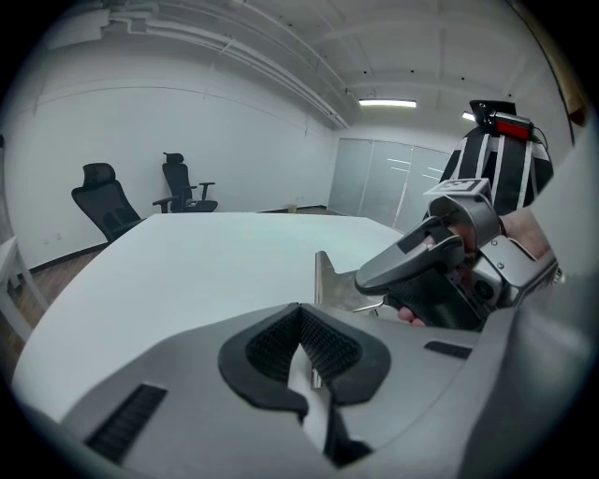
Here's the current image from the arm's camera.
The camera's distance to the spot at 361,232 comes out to 0.46 m.
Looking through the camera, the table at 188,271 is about 0.18 m away.
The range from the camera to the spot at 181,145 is 1.43 m.
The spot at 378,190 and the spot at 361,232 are 4.03 m apart.
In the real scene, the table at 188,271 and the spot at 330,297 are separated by 0.20 m, point to point.
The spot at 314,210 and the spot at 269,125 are 2.70 m apart.
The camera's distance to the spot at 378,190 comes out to 3.65 m.
